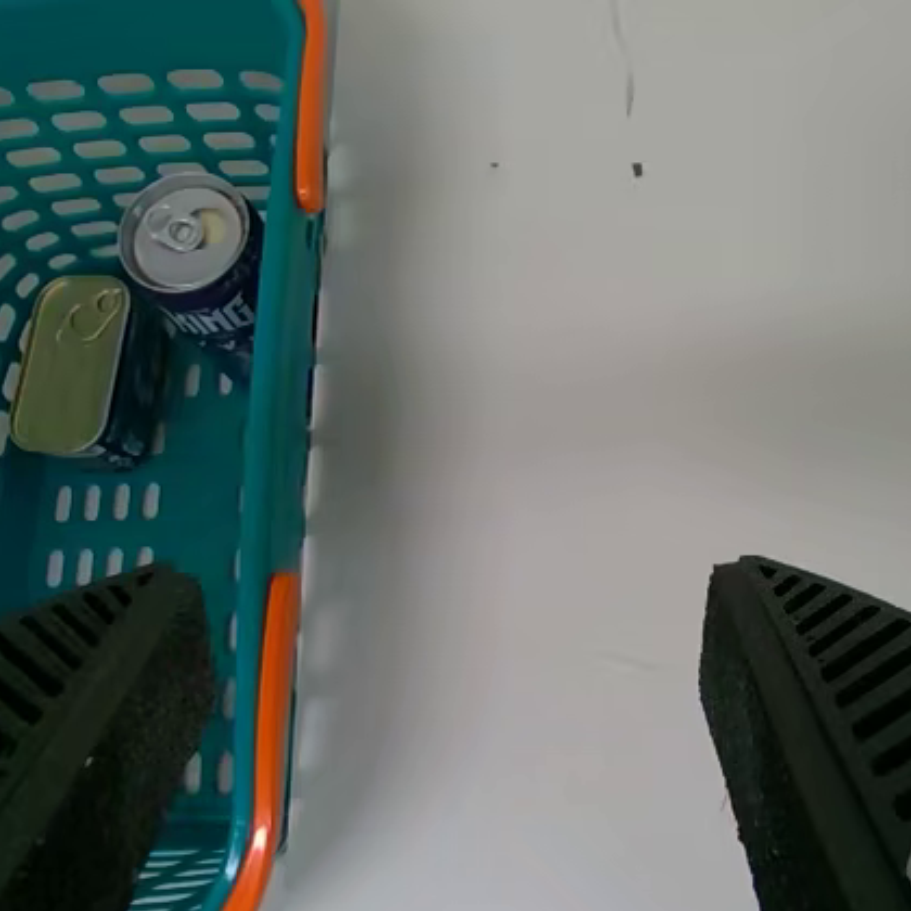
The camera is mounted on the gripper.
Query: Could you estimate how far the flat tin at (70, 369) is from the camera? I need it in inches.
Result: 17.5 in
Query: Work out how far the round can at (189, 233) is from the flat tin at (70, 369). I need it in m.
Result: 0.156 m
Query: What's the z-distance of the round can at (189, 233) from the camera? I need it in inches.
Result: 13.2 in
